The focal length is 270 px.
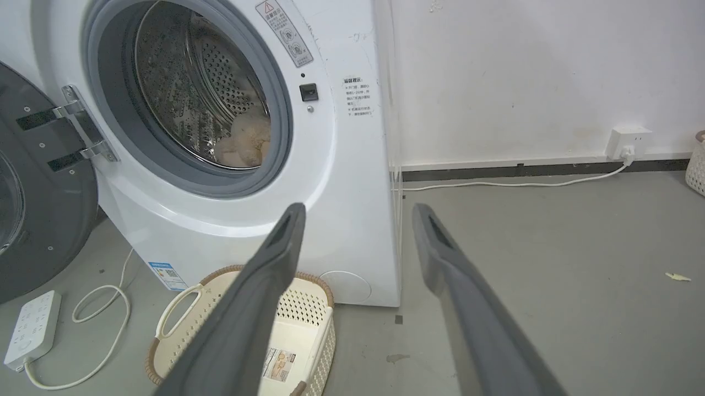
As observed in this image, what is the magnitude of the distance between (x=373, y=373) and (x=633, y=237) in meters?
0.738

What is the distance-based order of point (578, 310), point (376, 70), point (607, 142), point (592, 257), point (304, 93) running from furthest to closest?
point (607, 142), point (592, 257), point (578, 310), point (304, 93), point (376, 70)

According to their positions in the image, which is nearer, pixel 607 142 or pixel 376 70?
pixel 376 70

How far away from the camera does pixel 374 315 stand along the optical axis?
2.090ft

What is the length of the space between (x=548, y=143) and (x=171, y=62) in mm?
1008

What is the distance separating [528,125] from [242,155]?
81.7 cm

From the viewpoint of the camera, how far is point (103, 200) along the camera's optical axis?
1.846ft

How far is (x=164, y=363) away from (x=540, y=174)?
1.088 meters

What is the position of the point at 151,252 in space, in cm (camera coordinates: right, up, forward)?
(-48.3, -8.8, 64.7)

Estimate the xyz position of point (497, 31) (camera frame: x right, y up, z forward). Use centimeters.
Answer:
(37.3, 47.3, 68.0)

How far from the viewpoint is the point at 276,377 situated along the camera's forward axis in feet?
1.789

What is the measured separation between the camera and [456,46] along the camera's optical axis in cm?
71.8

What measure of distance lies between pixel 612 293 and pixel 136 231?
3.500ft

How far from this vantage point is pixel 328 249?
52.2 cm

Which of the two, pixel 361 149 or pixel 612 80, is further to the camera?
pixel 612 80

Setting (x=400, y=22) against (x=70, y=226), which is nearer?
(x=70, y=226)

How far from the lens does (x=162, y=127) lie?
1.818 feet

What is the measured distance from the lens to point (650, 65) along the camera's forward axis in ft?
2.159

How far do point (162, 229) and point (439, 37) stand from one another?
0.827 metres

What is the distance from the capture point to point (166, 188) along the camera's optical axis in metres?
0.535

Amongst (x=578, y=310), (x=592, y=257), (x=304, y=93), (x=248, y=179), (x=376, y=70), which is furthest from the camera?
(x=592, y=257)

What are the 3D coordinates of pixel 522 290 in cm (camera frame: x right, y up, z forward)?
(39.7, -17.1, 61.8)

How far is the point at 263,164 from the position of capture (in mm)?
452
